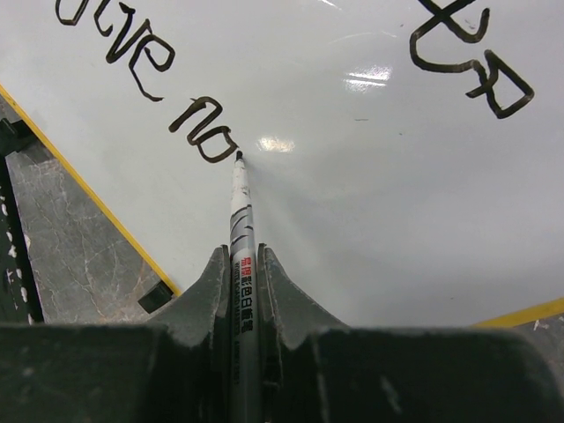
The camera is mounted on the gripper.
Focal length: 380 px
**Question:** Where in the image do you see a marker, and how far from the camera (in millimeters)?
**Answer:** (x=239, y=197), 149 mm

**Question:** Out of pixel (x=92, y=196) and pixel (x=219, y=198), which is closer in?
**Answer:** That's pixel (x=219, y=198).

